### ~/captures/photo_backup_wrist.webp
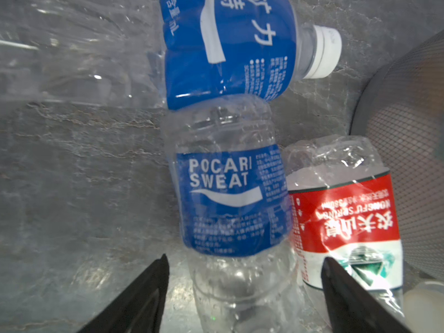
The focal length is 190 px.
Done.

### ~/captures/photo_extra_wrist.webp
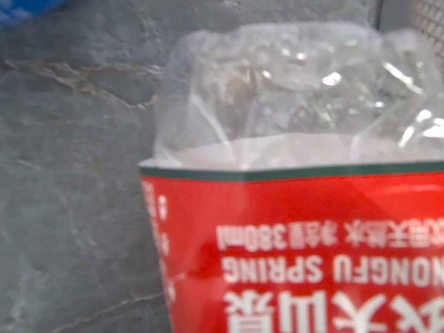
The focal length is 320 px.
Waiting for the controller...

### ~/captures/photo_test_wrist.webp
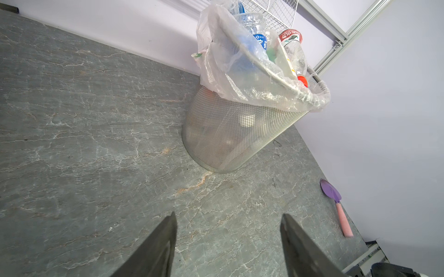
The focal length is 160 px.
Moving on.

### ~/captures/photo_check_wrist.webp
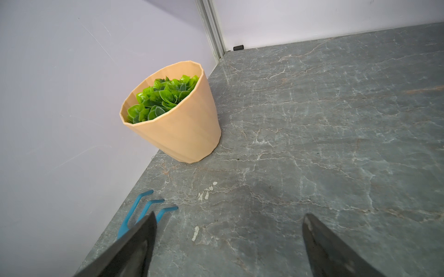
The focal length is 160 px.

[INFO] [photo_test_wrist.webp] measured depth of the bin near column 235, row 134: 31.0 centimetres.
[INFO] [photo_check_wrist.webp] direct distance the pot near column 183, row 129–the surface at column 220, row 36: 44.7 centimetres.
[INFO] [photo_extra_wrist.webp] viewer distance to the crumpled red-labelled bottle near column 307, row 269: 4.9 centimetres.
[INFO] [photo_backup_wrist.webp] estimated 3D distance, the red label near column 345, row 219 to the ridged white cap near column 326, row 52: 9.9 centimetres.
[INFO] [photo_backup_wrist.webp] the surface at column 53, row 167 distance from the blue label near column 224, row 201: 11.2 centimetres.
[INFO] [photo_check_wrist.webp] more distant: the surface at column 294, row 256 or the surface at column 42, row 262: The surface at column 42, row 262.
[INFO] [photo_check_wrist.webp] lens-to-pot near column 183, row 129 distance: 21.1 centimetres.
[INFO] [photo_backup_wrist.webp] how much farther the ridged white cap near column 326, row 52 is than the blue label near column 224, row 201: 3.0 centimetres.
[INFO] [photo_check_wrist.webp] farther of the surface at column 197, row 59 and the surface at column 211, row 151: The surface at column 197, row 59.
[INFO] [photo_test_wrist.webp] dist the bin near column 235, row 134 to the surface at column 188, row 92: 32.5 centimetres.
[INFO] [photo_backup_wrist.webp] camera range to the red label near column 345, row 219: 10.6 centimetres.
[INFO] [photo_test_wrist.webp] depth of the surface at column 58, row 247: 21.7 centimetres.
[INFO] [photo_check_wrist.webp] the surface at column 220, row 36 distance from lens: 53.0 centimetres.
